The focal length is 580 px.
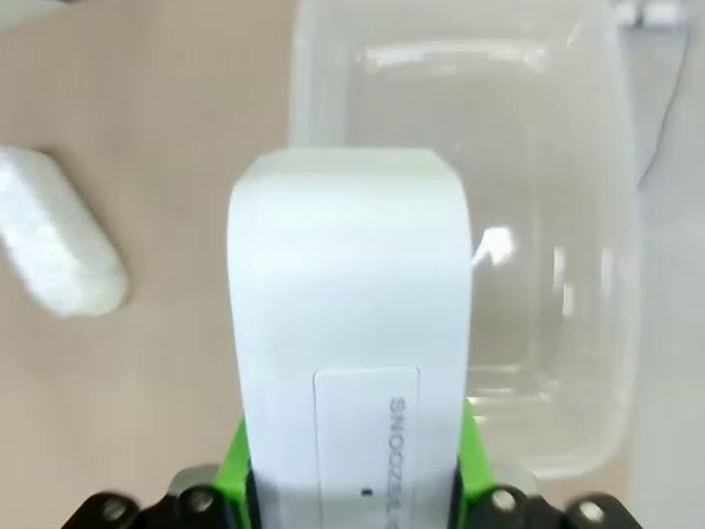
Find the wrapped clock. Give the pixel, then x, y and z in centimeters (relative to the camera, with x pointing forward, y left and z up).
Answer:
(51,253), at (40.8, 23.5, 0.9)

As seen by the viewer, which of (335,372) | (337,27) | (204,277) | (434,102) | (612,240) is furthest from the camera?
(204,277)

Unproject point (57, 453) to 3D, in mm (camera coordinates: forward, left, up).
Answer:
(505, 295, -191)

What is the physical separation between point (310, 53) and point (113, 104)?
0.747 feet

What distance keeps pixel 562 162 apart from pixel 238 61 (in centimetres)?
27.6

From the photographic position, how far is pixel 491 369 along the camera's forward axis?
43.6 centimetres

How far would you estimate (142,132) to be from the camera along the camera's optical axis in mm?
475

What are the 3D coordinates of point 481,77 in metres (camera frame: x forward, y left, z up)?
(0.430, -0.103, 0.147)

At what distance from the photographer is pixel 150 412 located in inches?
19.06

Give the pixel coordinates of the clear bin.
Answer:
(580, 189)

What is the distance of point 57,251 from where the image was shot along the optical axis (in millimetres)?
407

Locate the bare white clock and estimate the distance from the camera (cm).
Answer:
[351,347], 10.1 cm

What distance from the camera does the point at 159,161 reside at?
18.62 inches

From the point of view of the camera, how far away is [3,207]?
416 millimetres

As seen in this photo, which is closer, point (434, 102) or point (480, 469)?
point (480, 469)

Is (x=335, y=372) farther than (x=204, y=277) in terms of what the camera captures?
No

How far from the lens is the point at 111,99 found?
47.9 centimetres

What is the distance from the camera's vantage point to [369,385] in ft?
0.340

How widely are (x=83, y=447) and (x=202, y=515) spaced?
48.6 cm

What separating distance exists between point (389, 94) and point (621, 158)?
194mm
